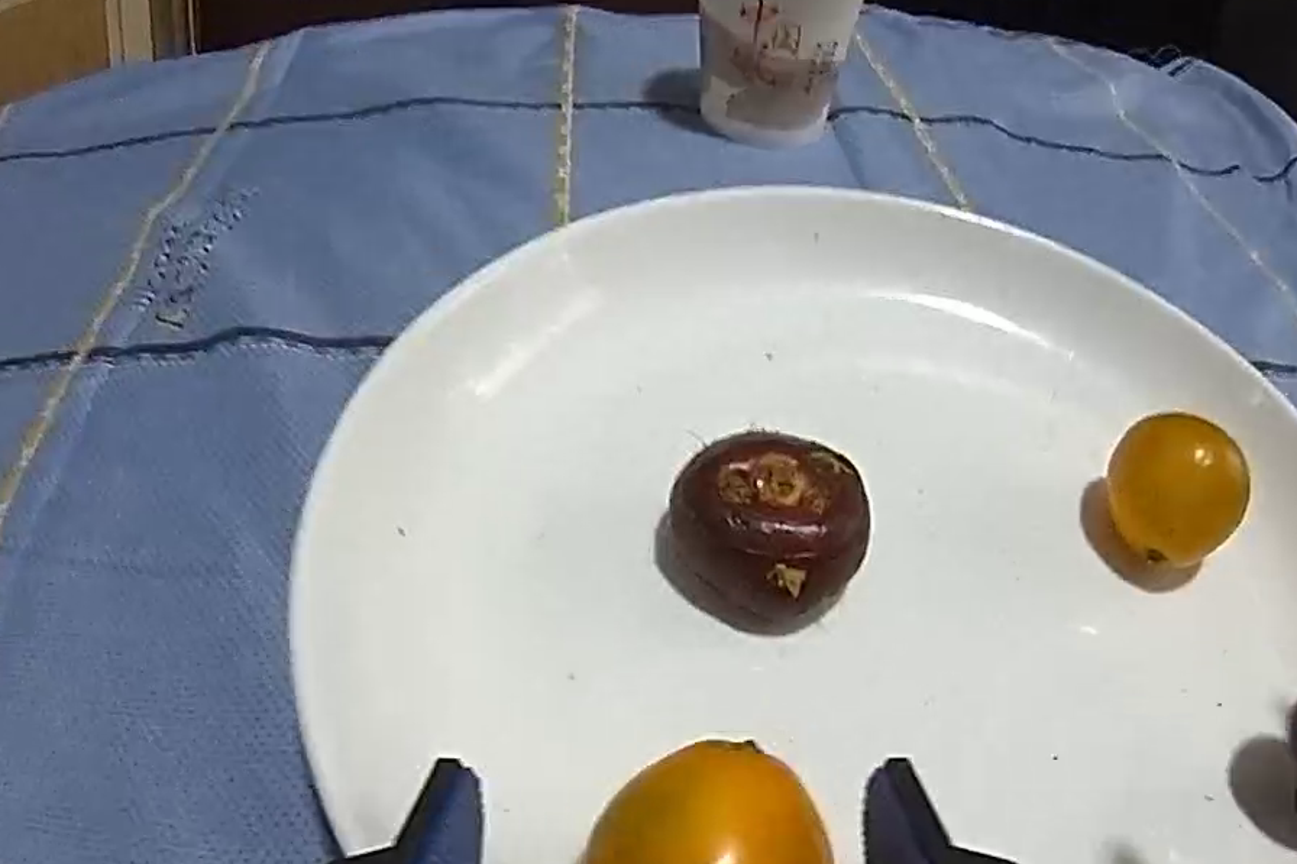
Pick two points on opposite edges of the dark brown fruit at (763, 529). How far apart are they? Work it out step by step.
Actual size ≈ 4.1 cm
Opposite edges: (670, 498), (862, 562)
Size in the image = √((862 − 670)² + (562 − 498)²) = 202 px
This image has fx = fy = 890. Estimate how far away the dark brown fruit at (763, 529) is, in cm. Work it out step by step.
Distance from the camera = focal length × actual size / size in the image = 890 × 4.1 / 202 = 18.1 cm
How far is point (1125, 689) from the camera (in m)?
0.18
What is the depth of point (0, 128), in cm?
33.4
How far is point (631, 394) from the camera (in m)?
0.22
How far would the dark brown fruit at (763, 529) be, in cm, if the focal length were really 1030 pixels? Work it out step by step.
Distance from the camera = focal length × actual size / size in the image = 1030 × 4.1 / 202 = 20.9 cm
